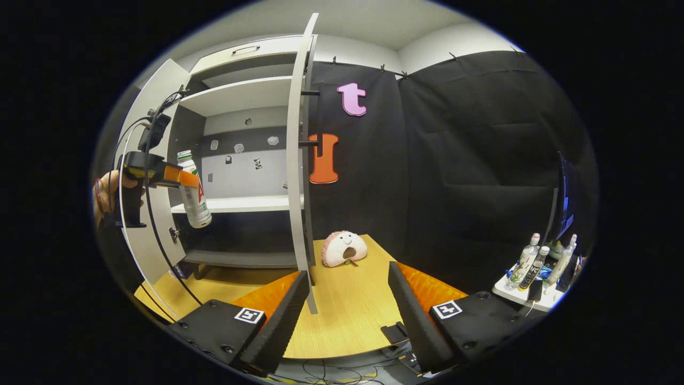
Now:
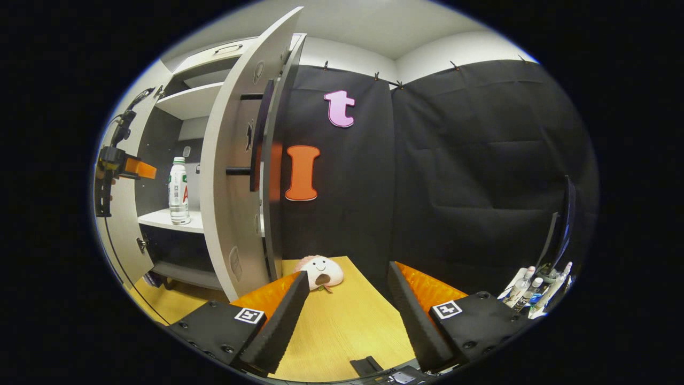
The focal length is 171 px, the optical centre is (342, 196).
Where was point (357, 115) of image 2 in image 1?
[369, 104]
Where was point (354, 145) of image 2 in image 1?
[368, 131]
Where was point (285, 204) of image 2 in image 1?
[310, 187]
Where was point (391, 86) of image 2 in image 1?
[397, 77]
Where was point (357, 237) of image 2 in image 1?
[377, 216]
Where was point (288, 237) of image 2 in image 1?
[315, 217]
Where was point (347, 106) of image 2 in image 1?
[359, 96]
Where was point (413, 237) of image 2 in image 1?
[428, 214]
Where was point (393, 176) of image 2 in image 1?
[406, 159]
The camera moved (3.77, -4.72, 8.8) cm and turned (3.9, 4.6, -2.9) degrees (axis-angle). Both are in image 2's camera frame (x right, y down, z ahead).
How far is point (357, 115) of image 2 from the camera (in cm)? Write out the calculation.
Same point in image 1: (369, 104)
Lens distortion: too large to triangulate
Depth by eye ~ 93.7 cm
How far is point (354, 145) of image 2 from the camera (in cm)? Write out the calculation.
Same point in image 1: (368, 131)
Lens distortion: too large to triangulate
Depth by eye ~ 93.2 cm
